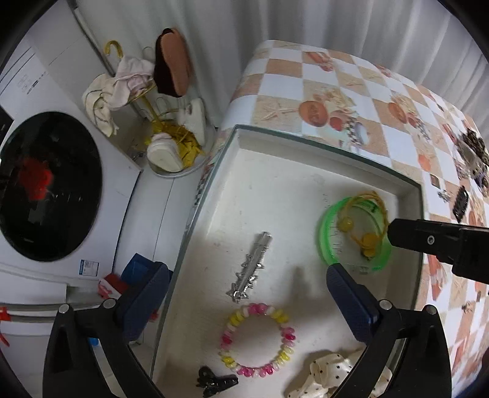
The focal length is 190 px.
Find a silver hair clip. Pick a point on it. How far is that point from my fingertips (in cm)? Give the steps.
Where the fingertips would meet: at (246, 258), depth ≈ 13.1 cm
Silver hair clip: at (251, 267), depth ≈ 15.8 cm
Ahead = object depth - fingertip depth = 15.8 - 13.1 = 2.7 cm
Right of the fingertips ≈ 0.4 cm
Down from the fingertips ≈ 1.5 cm
Distance = sqrt(ahead^2 + right^2 + down^2) = sqrt(2.7^2 + 0.4^2 + 1.5^2) = 3.1 cm
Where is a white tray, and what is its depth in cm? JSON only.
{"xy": [275, 144], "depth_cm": 17.9}
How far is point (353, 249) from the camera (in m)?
0.156
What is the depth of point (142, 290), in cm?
7.3
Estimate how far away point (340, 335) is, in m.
0.131
